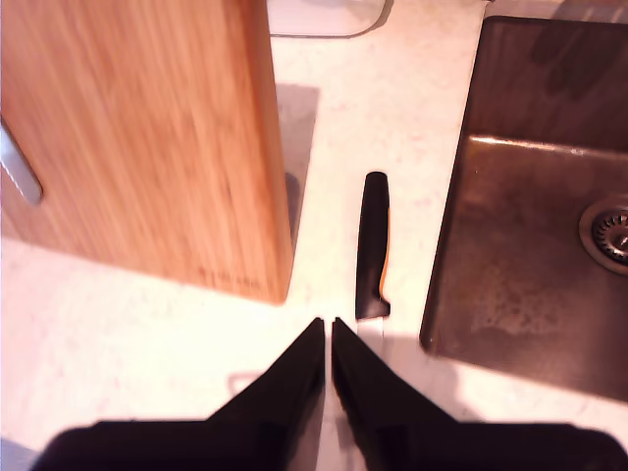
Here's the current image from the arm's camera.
Query: If you measured from the camera, would the orange strip located at 385,268 or the steel sink located at 530,245 be closer?
Result: orange strip
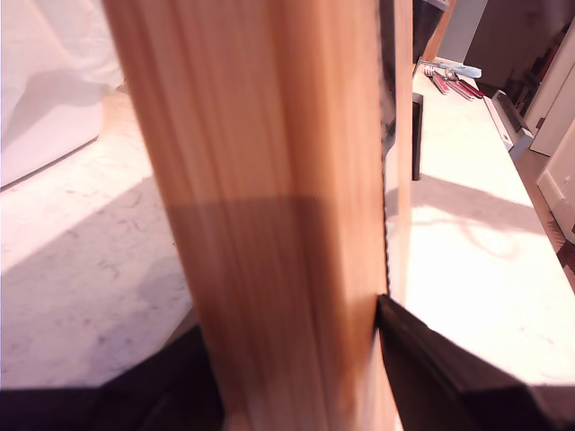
Query: If you measured from the camera, would the point at 503,21 or the block located at 269,180 be closer?
Result: block located at 269,180
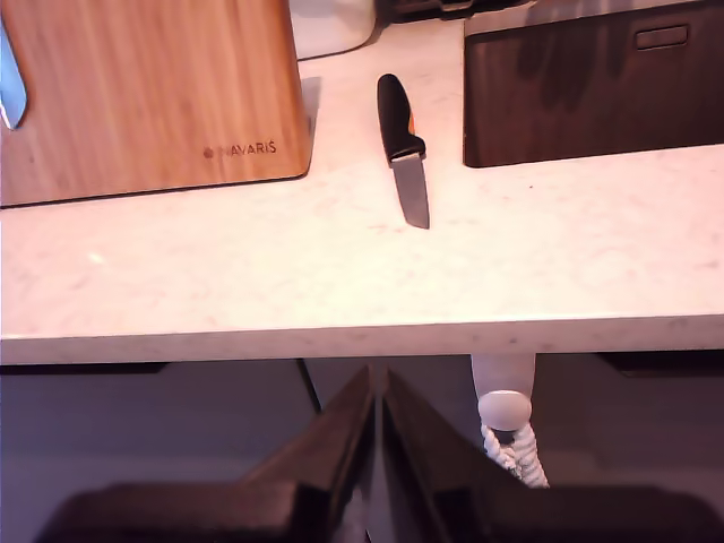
Query: If you measured from the camera, would the block located at 148,92 or the point at 515,318 be closer?
Result: point at 515,318
